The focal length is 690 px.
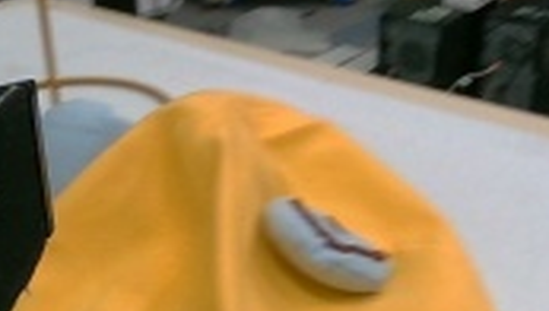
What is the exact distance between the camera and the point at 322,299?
0.694 feet

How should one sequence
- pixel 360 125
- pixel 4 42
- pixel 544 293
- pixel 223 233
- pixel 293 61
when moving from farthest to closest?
pixel 4 42, pixel 293 61, pixel 360 125, pixel 544 293, pixel 223 233

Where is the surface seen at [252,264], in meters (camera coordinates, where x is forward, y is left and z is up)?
(0.213, 0.007, -0.032)

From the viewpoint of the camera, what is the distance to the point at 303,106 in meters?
0.492

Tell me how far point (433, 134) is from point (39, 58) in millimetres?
340

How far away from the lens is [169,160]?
22.3 centimetres

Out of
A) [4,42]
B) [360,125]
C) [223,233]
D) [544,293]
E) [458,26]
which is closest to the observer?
[223,233]

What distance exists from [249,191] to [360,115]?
26.5 cm

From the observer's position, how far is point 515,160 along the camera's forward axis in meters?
0.416

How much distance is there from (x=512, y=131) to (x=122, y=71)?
0.994ft

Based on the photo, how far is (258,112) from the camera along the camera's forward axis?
0.831 feet

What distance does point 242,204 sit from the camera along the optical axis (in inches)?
8.56

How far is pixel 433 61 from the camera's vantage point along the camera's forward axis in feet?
5.281

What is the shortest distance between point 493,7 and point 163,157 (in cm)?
170.5

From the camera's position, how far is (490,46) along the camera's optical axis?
175.7cm

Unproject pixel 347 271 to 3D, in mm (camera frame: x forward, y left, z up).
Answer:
(213, -22, -34)

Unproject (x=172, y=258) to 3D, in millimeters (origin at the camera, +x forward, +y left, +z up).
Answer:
(216, 31, -31)

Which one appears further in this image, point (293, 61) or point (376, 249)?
point (293, 61)

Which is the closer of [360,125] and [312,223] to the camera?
[312,223]

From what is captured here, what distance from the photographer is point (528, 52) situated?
1711mm

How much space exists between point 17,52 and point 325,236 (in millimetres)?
469

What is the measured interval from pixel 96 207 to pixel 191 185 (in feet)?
0.102

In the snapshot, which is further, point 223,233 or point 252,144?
point 252,144
